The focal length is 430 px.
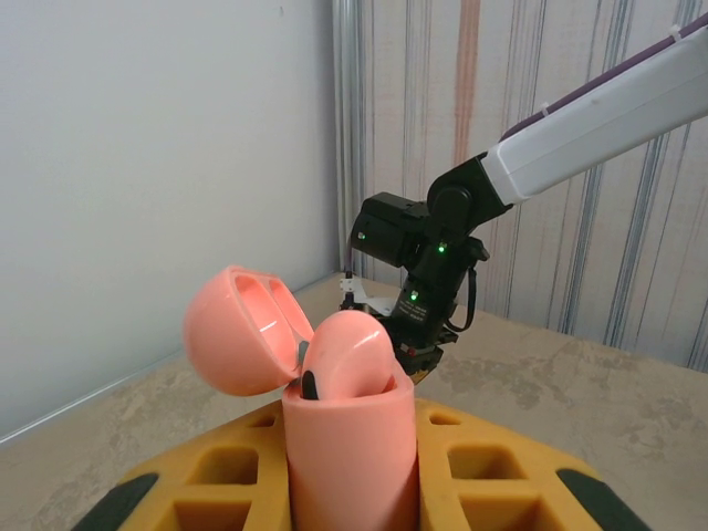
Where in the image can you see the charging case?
[353,431]

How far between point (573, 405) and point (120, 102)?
73.8 centimetres

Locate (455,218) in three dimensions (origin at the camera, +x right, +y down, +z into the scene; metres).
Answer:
(0.096, -0.040, 0.393)

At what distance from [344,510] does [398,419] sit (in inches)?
0.58

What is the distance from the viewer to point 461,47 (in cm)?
74.2

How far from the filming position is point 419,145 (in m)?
0.842

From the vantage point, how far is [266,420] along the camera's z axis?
79mm

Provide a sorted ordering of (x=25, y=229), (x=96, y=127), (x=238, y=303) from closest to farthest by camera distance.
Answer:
(x=238, y=303), (x=25, y=229), (x=96, y=127)

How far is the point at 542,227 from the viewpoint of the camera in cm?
74.5

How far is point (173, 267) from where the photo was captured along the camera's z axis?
73.9cm

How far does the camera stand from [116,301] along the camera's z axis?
672mm

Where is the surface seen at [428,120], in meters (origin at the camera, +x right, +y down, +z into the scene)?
(0.150, -0.270, 0.816)

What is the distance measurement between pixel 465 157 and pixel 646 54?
48.7 cm

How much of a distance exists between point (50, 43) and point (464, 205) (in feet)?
1.777

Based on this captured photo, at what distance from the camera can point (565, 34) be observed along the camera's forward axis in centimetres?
64.5

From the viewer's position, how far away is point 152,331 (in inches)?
28.86

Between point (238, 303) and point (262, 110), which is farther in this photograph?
point (262, 110)

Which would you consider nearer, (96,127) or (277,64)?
(96,127)
